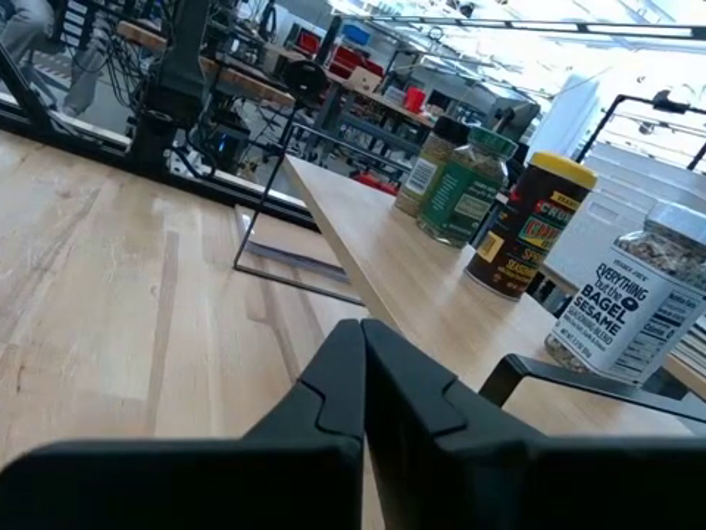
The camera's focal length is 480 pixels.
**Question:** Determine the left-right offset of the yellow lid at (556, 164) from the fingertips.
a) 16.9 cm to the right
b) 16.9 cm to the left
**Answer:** a) 16.9 cm to the right

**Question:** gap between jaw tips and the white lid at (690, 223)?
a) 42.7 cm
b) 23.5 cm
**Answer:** b) 23.5 cm

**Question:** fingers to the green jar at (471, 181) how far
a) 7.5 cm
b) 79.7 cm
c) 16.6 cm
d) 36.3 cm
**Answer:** d) 36.3 cm

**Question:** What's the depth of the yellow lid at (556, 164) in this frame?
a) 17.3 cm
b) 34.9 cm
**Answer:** b) 34.9 cm

